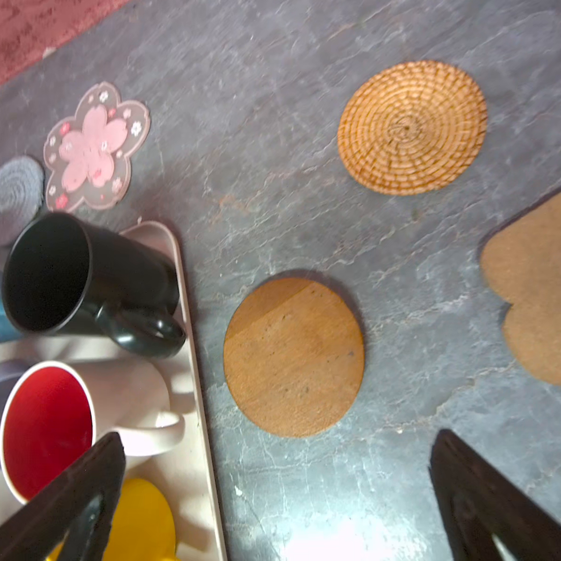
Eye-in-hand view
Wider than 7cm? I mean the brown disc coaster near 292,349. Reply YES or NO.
YES
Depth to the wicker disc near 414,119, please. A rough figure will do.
25cm
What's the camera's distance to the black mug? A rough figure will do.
20cm
